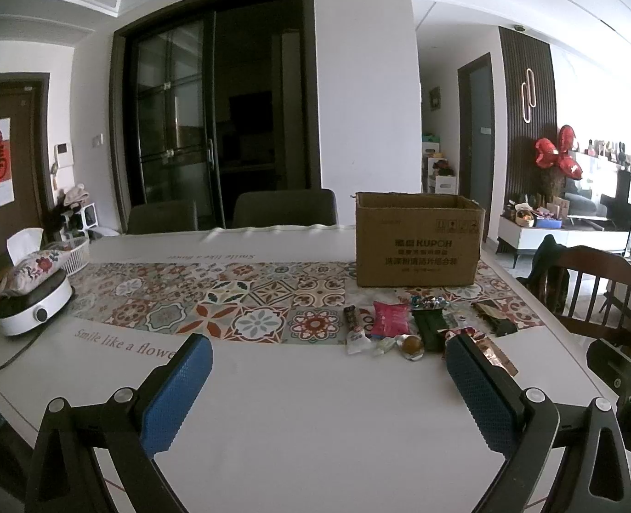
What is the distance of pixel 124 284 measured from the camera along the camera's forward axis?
1.913ft

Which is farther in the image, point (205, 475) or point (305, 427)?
point (305, 427)

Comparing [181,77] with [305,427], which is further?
[181,77]

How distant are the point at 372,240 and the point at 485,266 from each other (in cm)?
30.3

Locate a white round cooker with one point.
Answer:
(33, 306)

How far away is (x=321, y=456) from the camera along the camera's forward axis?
0.218 metres

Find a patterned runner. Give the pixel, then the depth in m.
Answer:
(222, 301), 0.500 m

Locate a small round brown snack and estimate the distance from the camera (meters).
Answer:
(411, 346), 0.343 meters

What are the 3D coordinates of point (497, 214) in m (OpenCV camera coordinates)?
(1.820, -0.424, 2.400)

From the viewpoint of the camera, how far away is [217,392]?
296mm

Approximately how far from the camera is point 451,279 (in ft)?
1.587

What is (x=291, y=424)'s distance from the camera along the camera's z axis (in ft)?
0.838

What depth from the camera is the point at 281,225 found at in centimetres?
98.3

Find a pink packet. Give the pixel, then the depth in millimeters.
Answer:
(390, 317), 391 millimeters

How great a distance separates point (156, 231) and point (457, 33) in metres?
3.434

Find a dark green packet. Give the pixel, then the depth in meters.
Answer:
(429,329), 0.370 meters

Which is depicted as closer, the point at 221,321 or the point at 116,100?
the point at 221,321

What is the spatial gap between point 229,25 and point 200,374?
215.1 centimetres

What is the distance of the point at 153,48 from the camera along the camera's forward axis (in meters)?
1.399

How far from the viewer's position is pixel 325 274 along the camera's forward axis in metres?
0.585

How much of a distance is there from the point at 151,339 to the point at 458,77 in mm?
4004

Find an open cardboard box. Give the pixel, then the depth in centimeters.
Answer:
(417,239), 46.2 centimeters

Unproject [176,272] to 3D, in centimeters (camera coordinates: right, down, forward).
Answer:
(-34.2, 3.9, 63.6)
